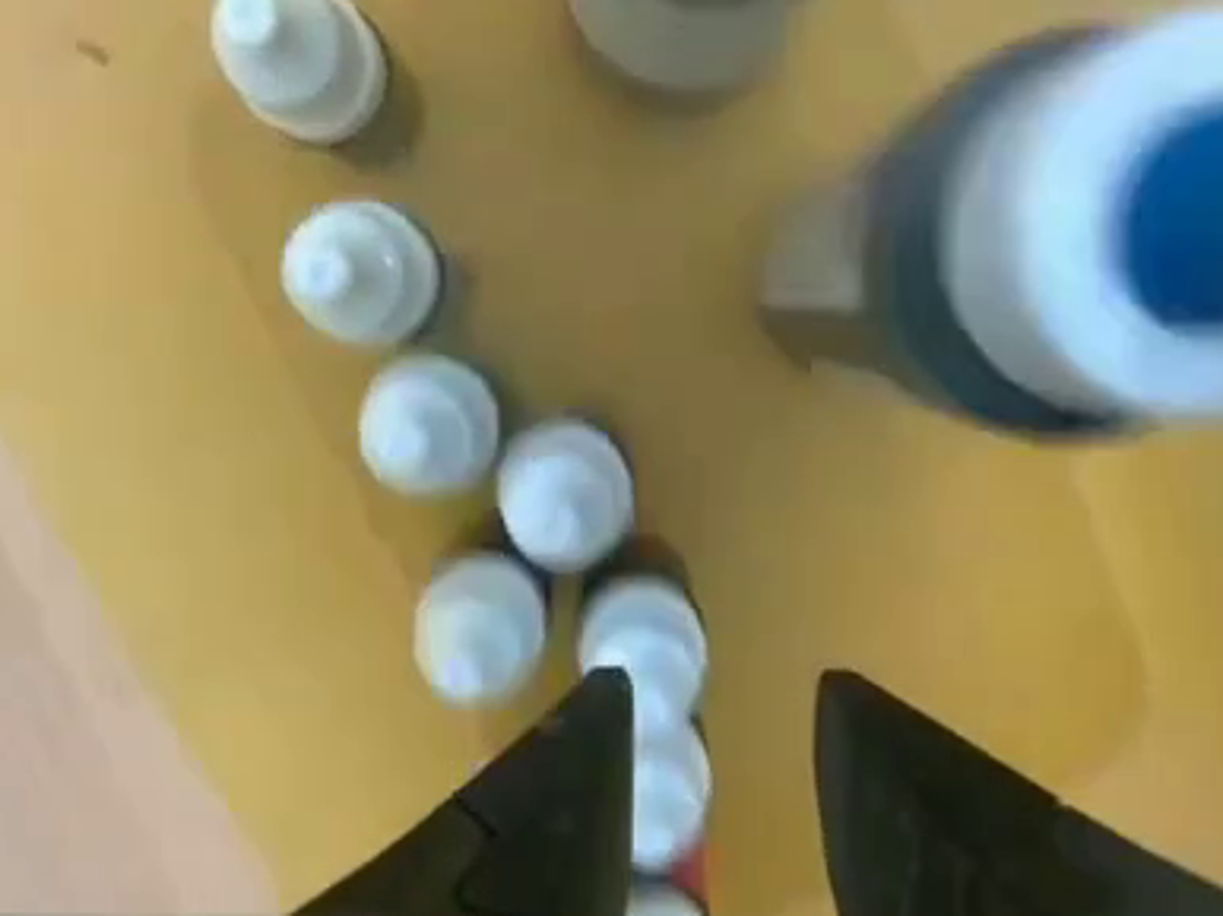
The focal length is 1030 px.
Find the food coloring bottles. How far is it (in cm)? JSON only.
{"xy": [565, 492], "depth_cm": 13.3}
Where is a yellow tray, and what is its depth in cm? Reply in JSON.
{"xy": [1110, 635], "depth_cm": 18.2}
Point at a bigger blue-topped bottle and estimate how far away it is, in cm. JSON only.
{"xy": [1205, 207], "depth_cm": 6.4}
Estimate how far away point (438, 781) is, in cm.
18.3
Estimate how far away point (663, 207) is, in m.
0.165
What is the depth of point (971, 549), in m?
0.178
